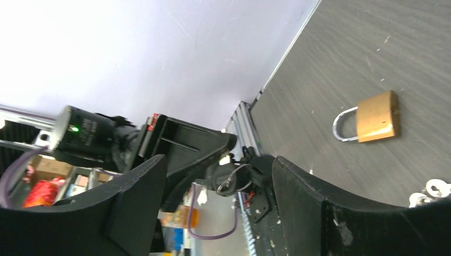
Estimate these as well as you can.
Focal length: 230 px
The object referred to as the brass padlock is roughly 10 centimetres long.
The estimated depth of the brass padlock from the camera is 31 centimetres.
